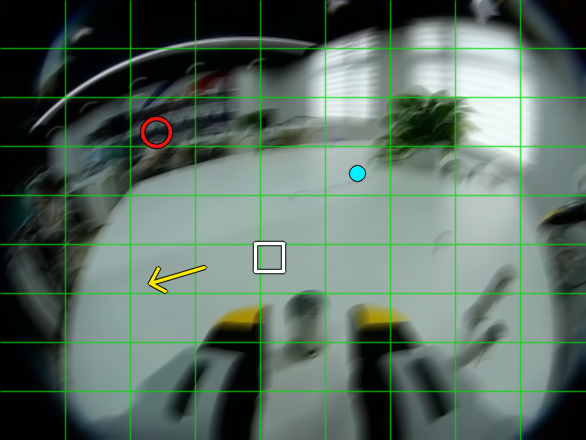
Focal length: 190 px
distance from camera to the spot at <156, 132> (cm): 333.2
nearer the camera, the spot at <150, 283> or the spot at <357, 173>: spot at <150, 283>
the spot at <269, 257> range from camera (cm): 23.5
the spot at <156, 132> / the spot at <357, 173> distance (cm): 518.3
